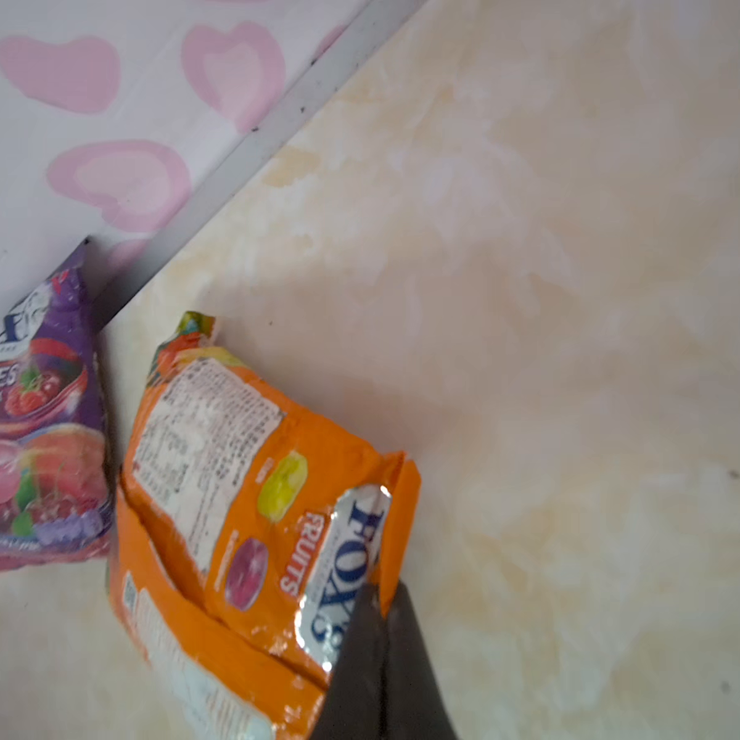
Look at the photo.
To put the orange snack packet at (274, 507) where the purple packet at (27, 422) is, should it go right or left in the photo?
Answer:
left
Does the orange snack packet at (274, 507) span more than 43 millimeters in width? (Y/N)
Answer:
Y.
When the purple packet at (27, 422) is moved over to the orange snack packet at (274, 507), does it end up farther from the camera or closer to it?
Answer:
closer
